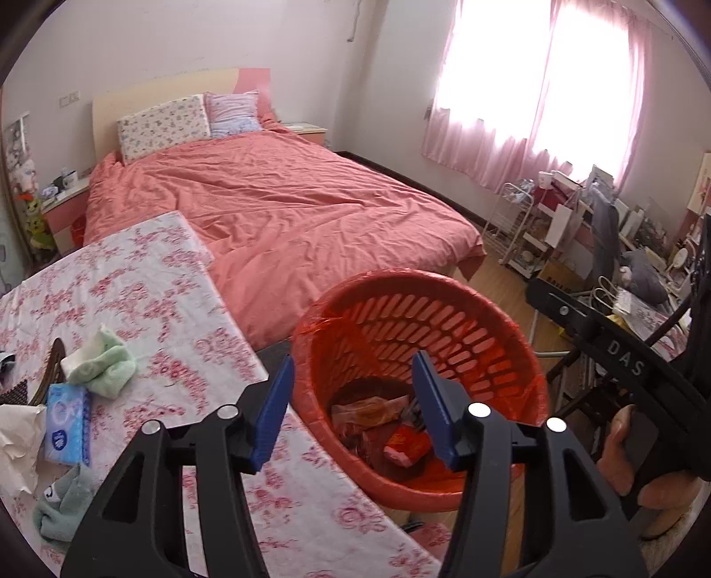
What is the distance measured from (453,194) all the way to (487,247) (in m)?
0.67

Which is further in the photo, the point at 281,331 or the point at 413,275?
the point at 281,331

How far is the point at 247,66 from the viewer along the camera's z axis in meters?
1.59

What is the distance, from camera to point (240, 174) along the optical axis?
1161mm

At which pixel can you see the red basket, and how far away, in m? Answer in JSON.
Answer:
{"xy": [445, 289], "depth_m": 0.352}

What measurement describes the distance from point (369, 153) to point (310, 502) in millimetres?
3146

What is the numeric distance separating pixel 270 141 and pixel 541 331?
7.009 feet

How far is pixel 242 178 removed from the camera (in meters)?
1.13

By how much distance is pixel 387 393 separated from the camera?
0.47 m

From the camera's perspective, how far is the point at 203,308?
0.799 feet

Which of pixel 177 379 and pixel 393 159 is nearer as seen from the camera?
pixel 177 379

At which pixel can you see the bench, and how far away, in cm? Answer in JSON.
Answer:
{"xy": [133, 276], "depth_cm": 25.3}

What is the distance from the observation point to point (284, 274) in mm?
659

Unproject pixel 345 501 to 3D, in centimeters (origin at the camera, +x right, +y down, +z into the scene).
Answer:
(-0.6, 14.3, 14.5)

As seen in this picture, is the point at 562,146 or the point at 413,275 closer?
the point at 413,275

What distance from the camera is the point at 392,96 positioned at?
229.0cm

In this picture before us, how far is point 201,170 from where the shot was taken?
115.6cm

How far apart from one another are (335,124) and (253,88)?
1.17 meters

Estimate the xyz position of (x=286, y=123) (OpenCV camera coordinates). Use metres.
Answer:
(-0.652, -1.613, 2.252)
